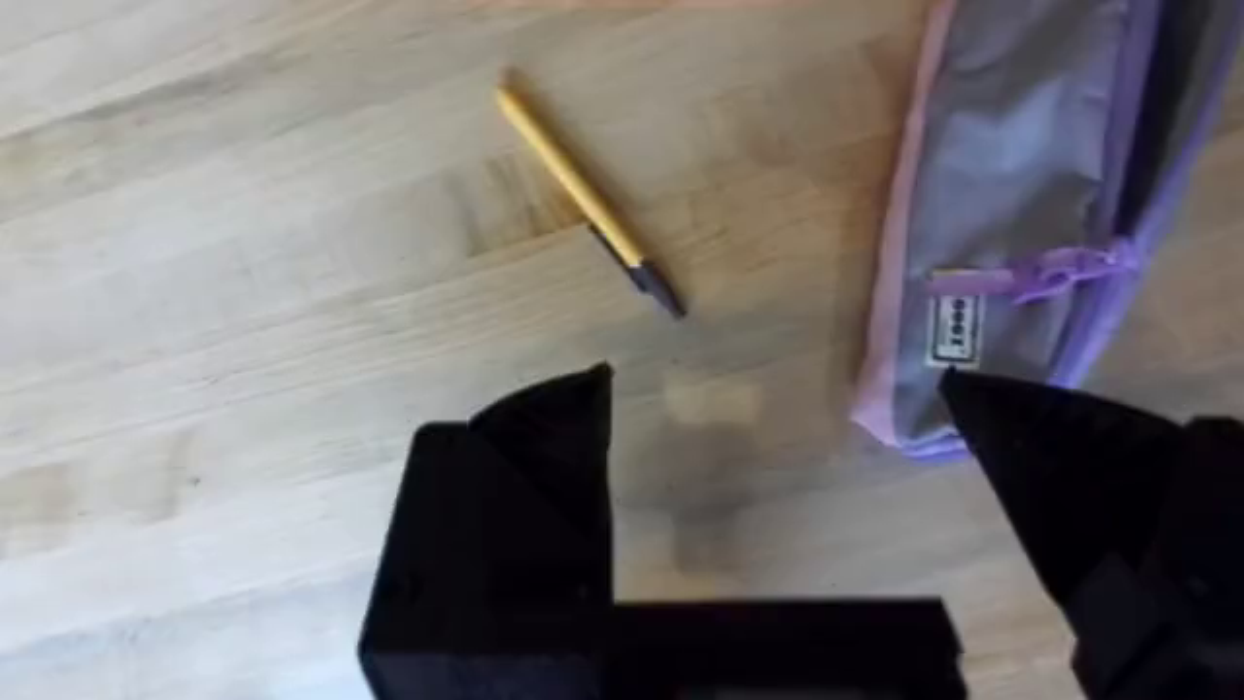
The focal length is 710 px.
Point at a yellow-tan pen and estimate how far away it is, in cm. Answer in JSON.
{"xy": [607, 226], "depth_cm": 35.0}
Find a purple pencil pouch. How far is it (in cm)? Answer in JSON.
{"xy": [1070, 86], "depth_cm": 26.0}
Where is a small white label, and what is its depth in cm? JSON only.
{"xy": [957, 312], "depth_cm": 28.9}
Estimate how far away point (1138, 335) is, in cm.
33.3
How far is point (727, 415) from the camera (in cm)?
35.1
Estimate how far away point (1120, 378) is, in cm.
33.3
